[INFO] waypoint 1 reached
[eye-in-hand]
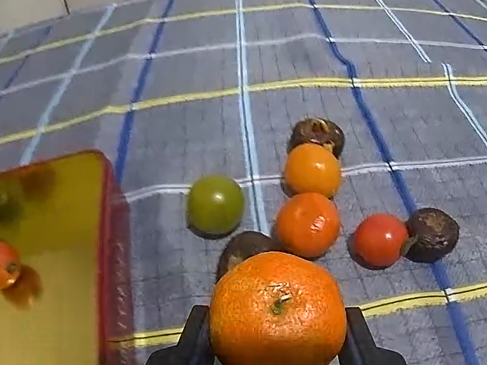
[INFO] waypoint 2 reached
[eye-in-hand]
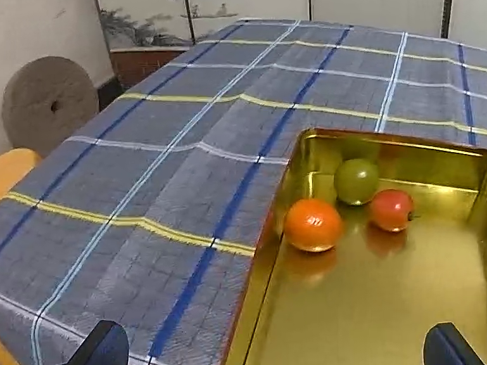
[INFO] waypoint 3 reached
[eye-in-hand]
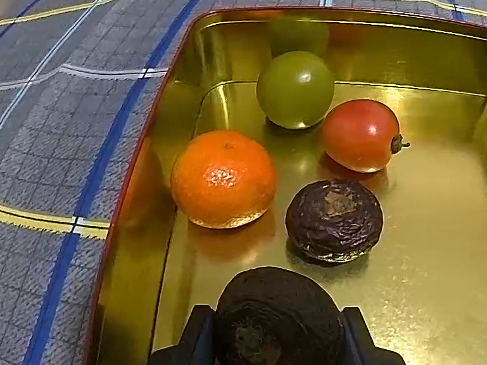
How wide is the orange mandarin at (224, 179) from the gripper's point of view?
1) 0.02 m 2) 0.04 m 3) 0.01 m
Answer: 2)
